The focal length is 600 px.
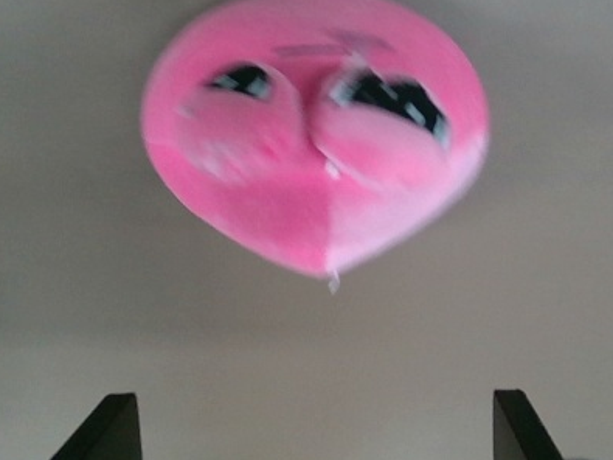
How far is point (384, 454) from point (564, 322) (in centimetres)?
19.2

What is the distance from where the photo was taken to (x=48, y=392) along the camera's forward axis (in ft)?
1.72

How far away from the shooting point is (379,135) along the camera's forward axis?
0.24m

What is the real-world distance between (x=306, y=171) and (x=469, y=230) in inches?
8.09

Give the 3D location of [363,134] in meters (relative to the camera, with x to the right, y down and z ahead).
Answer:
(0.023, -0.039, 0.239)

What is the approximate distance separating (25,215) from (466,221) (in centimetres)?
31.8

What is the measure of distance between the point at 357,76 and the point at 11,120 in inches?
11.01

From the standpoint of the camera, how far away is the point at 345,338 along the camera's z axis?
0.47 meters

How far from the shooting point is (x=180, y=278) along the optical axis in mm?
464

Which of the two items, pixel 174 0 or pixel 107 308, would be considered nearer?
pixel 174 0

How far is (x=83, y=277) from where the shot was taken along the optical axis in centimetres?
47.0

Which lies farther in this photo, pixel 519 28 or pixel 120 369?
pixel 120 369

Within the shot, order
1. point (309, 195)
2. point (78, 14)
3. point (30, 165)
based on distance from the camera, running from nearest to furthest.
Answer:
1. point (309, 195)
2. point (78, 14)
3. point (30, 165)

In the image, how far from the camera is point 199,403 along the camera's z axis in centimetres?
51.5

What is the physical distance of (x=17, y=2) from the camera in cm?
38.3

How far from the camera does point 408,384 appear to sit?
489 mm

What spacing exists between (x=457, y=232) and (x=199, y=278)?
194mm

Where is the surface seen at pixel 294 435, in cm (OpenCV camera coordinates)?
(-0.9, 17.2, 52.2)

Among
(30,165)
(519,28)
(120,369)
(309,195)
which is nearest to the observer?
(309,195)

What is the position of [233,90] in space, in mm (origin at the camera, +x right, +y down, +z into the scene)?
(-29, -56, 243)

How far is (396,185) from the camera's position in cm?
25.9

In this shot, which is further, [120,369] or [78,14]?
[120,369]

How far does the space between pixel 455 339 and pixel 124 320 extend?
0.26 meters
